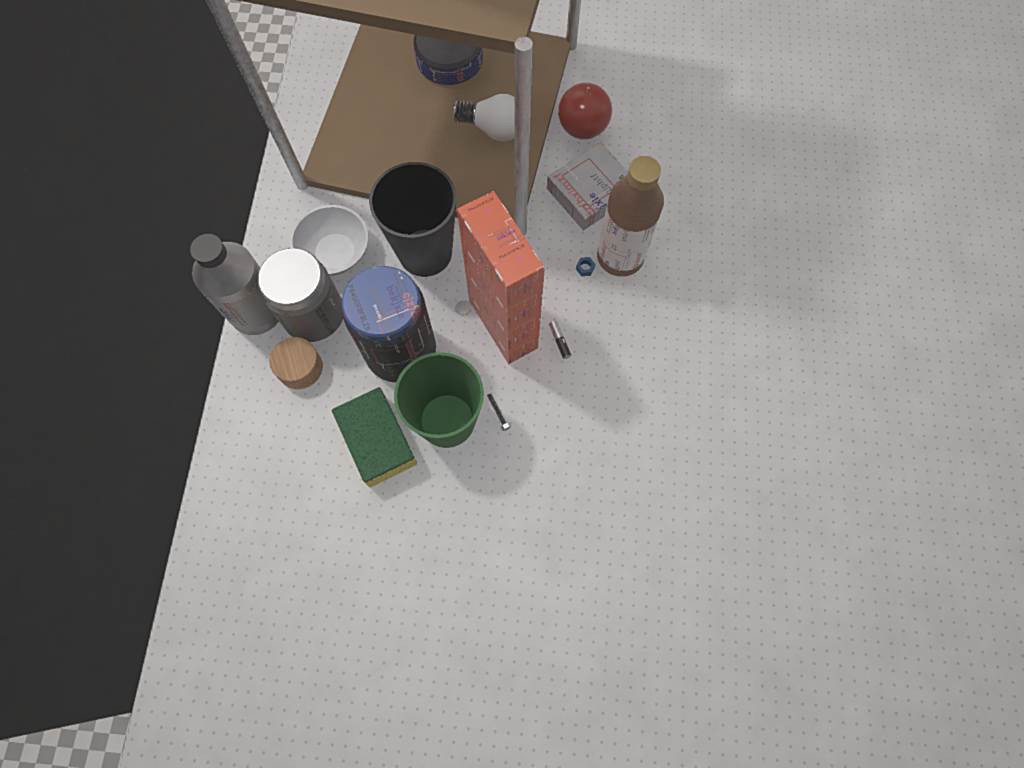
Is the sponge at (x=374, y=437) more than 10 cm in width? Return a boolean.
false

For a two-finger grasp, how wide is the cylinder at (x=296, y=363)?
6 cm

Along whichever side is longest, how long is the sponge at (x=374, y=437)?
9 cm

